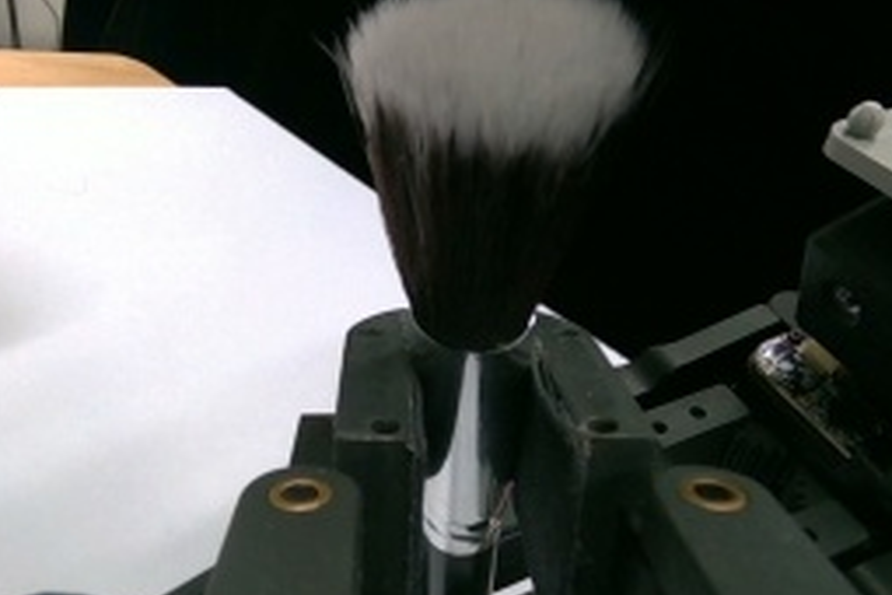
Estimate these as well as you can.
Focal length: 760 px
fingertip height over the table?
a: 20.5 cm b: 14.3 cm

b

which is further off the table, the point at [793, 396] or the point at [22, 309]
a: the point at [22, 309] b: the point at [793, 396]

b

